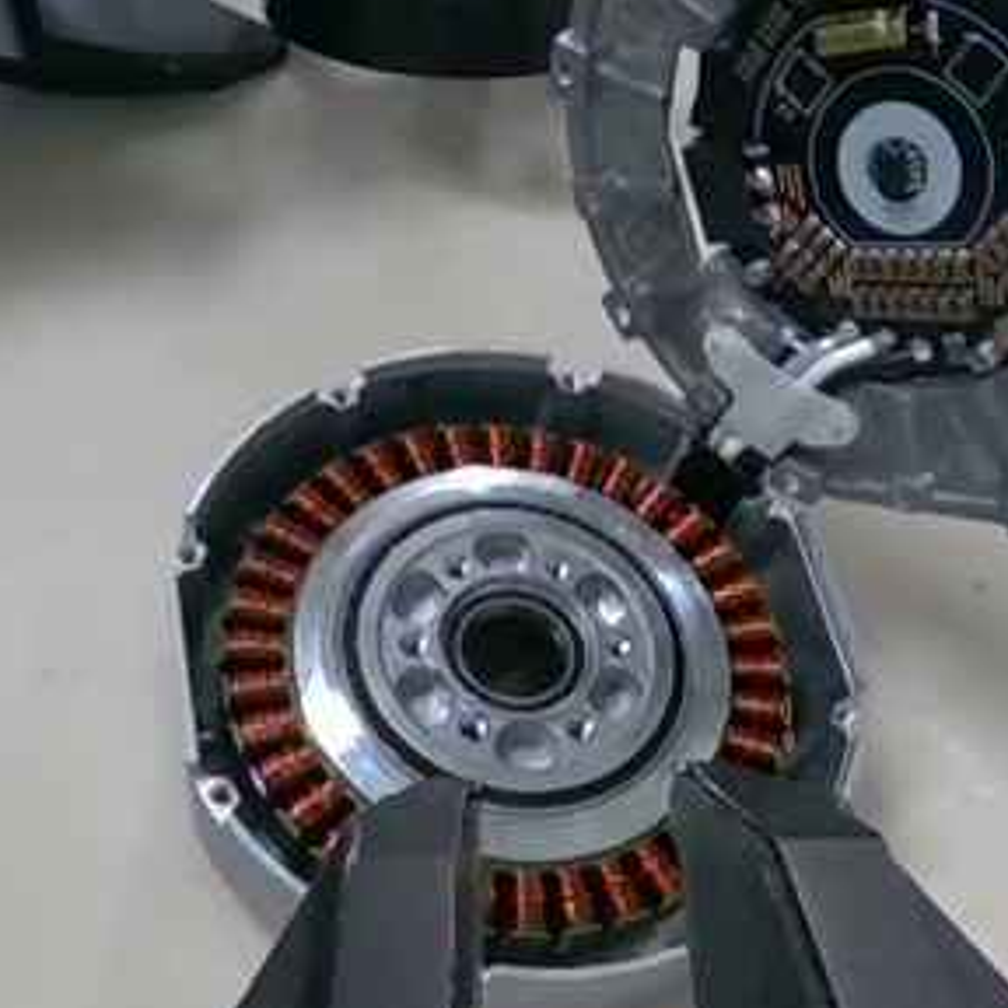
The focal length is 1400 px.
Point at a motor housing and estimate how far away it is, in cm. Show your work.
Position in the image: (512, 652)
Opposite edges: (187, 687), (859, 687)
Size in pixels = 859 - 187 = 672 px
Real size ≈ 8.8 cm
Depth = focal length * real size / size in pixels = 1400 * 8.8 / 672 = 18.3 cm
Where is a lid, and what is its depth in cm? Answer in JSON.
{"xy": [957, 159], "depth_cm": 15.2}
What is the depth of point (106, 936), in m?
0.179
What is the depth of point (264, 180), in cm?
24.8
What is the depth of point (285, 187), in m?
0.248
